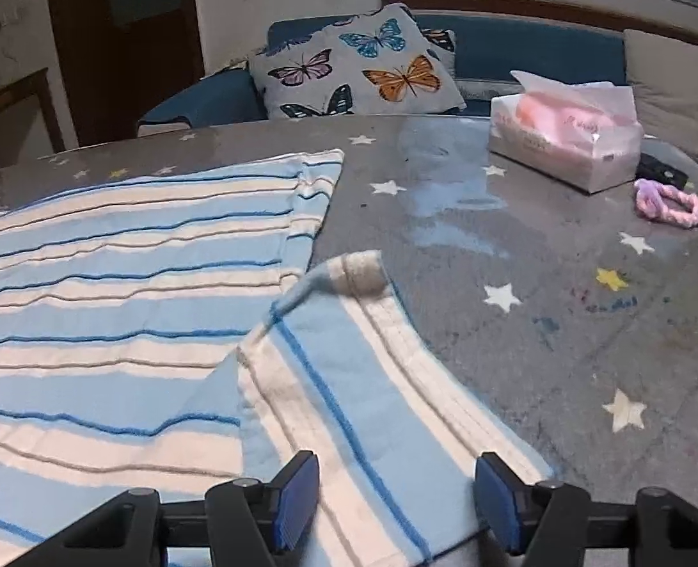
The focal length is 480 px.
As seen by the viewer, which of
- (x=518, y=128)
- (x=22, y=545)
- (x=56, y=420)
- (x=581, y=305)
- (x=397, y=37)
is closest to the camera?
(x=22, y=545)

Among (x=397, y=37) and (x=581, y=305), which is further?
(x=397, y=37)

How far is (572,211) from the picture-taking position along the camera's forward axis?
0.33 metres

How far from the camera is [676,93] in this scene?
1332 millimetres

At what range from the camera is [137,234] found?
34.8 cm

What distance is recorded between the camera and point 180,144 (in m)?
0.54

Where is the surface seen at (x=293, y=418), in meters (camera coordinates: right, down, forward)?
(-0.023, 0.055, 0.189)

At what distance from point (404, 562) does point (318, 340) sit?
0.11 m

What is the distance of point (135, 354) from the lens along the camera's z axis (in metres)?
0.23

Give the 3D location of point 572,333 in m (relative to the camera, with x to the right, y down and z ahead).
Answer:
(0.114, 0.023, 0.224)

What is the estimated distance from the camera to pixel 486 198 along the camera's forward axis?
13.83 inches

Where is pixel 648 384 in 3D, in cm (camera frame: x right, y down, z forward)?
(14.2, 4.5, 19.2)

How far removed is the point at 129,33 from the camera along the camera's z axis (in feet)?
6.66

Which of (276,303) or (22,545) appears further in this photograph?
(276,303)

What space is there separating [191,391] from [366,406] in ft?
0.26

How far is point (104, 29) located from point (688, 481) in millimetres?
2841

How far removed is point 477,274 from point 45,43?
266.2 cm

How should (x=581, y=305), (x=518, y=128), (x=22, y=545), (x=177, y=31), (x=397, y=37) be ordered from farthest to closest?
1. (x=177, y=31)
2. (x=397, y=37)
3. (x=518, y=128)
4. (x=581, y=305)
5. (x=22, y=545)

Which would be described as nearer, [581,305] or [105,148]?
[581,305]

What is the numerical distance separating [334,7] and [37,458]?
1959 mm

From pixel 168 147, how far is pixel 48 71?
2.23m

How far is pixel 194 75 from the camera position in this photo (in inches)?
77.55

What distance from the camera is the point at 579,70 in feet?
4.93
